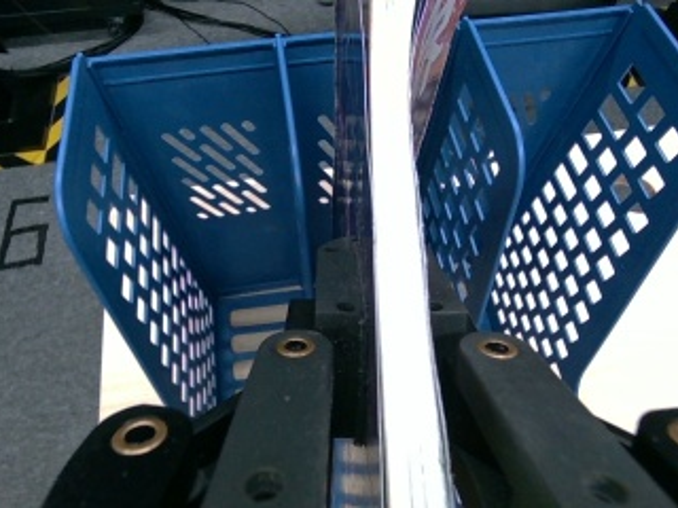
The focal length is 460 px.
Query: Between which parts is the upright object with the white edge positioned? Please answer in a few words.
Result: Between the black gripper fingers.
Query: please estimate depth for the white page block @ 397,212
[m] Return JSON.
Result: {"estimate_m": 0.074}
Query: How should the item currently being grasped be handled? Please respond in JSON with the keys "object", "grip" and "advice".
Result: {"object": "thin upright item resembling a book or magazine", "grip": "firm but gentle pinch on both faces", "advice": "Keep it upright and move it slowly to avoid bending it or striking the blue dividers."}
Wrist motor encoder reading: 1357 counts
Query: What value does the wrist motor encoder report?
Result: The wrist motor encoder reports 1357 counts.
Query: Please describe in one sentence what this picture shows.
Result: A black robotic gripper holds a thin, upright object with a white edge, resembling a book or magazine, in front of blue perforated plastic holders.
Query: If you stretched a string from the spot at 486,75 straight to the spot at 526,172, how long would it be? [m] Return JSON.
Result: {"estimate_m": 0.145}
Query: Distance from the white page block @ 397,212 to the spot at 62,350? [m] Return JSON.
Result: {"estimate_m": 1.146}
